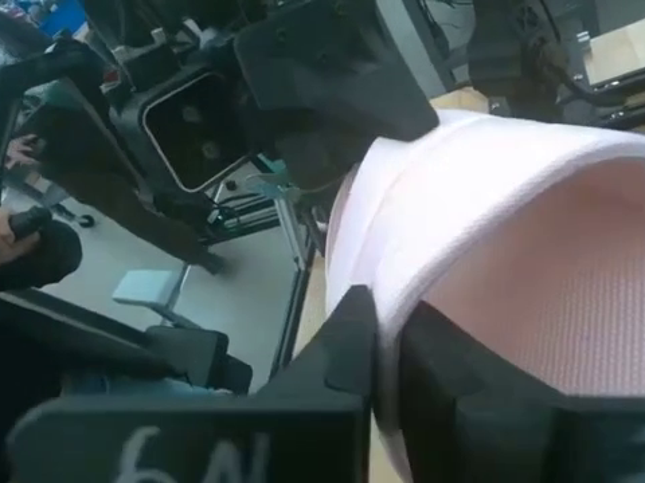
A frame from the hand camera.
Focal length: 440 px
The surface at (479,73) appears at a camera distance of 18.5 in.
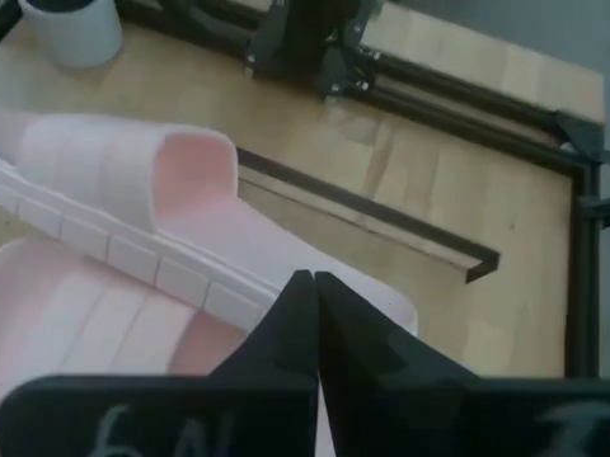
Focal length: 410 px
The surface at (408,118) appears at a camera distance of 20.8 in.
